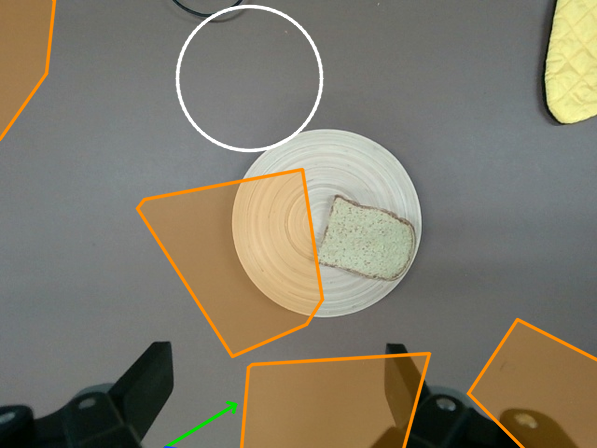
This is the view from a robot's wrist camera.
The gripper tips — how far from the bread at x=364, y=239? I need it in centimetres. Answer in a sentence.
The bread at x=364, y=239 sits 43.4 centimetres from the gripper's fingertips.
